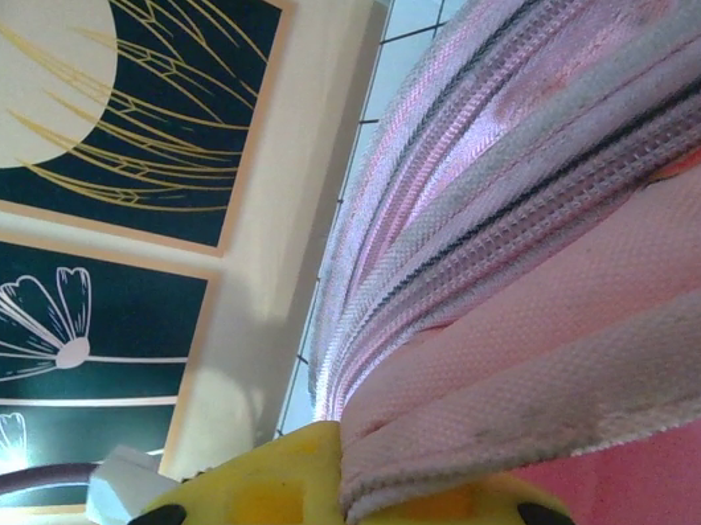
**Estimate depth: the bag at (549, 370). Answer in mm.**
62 mm

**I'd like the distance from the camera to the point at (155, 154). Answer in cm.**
59.5 cm

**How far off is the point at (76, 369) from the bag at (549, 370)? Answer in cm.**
64.6 cm

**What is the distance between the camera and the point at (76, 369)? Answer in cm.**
59.8 cm

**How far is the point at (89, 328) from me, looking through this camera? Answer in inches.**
23.5 in

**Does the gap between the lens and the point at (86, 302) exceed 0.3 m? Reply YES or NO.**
YES

